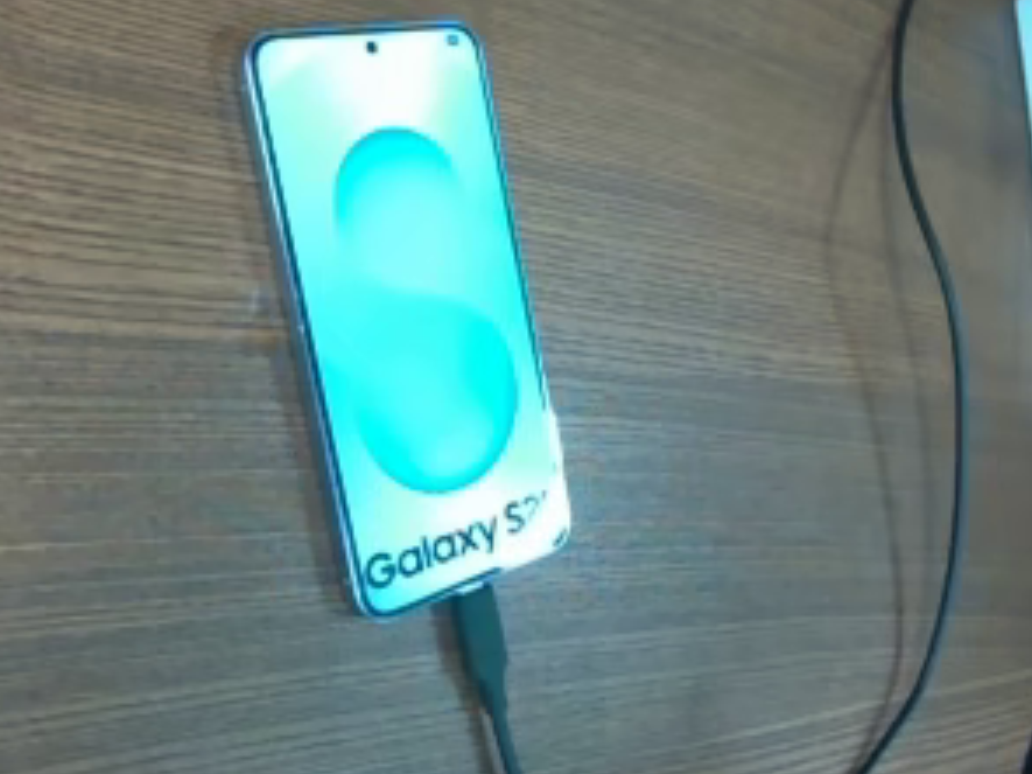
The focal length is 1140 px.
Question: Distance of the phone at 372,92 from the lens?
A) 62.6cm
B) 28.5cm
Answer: B) 28.5cm

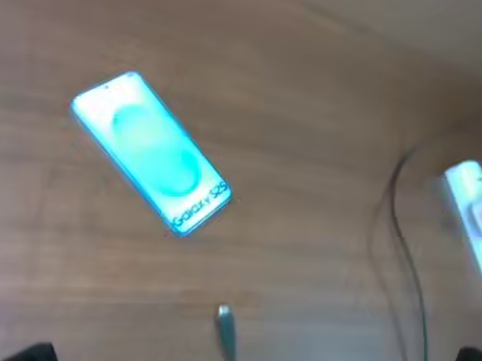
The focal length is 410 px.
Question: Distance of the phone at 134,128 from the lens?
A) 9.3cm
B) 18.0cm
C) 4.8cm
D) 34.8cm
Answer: D) 34.8cm

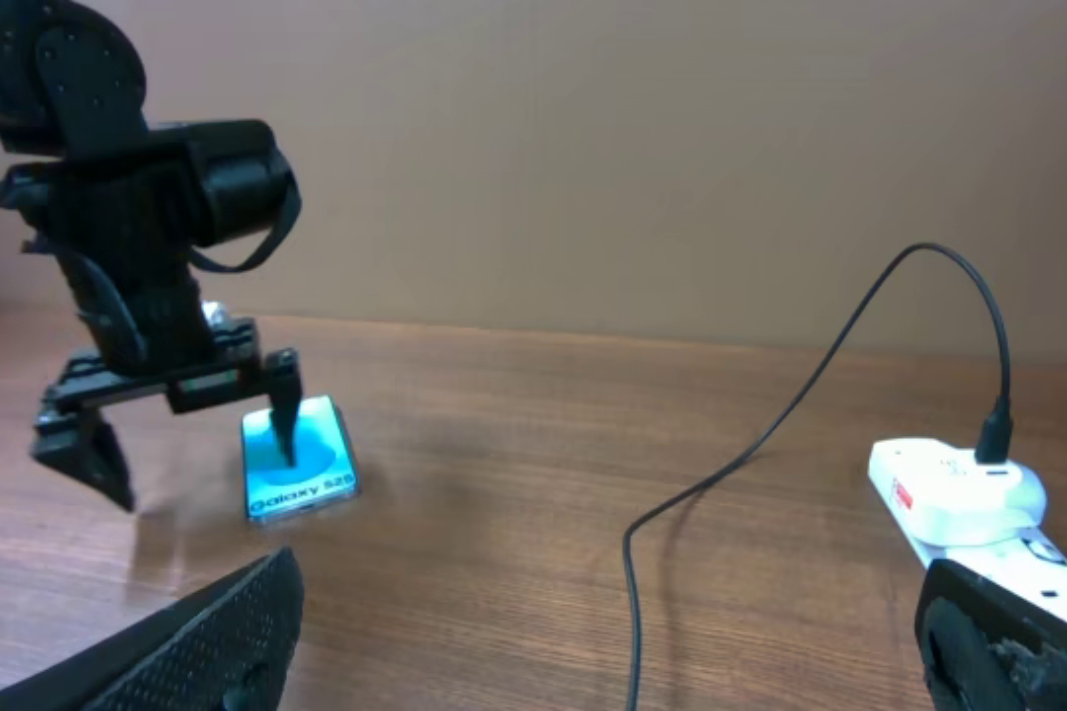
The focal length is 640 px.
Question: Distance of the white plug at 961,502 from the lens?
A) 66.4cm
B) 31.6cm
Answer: B) 31.6cm

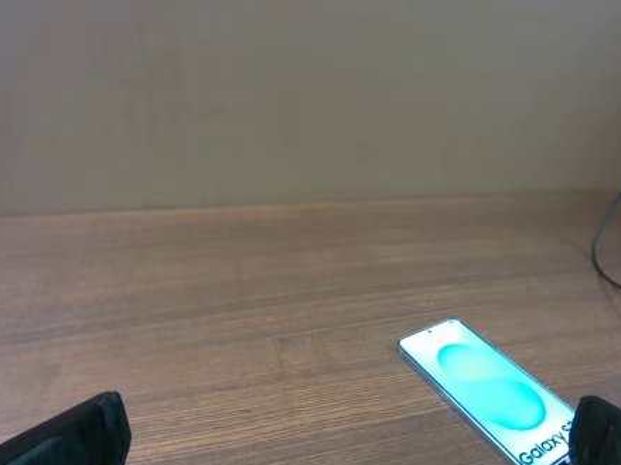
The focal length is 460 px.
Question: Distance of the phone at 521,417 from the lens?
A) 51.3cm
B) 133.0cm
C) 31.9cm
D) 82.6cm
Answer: C) 31.9cm

